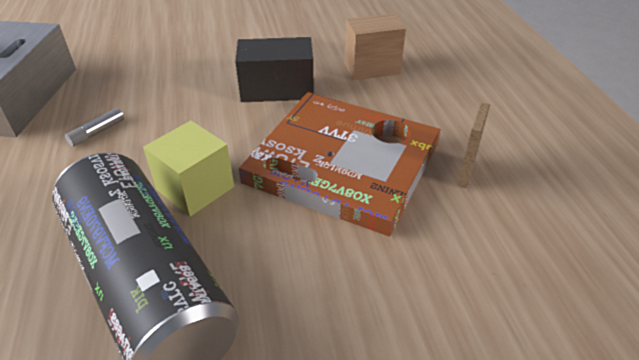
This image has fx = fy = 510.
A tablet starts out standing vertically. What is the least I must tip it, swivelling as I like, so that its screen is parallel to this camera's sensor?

43°

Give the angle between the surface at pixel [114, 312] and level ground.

55°

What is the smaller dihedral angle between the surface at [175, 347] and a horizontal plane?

90°

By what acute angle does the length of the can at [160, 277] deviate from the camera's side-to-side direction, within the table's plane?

55°

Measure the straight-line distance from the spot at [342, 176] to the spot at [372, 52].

14.6 centimeters

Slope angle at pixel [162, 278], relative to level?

5°

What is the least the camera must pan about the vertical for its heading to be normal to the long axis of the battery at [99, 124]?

50°

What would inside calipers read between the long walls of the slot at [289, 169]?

1.4 centimeters

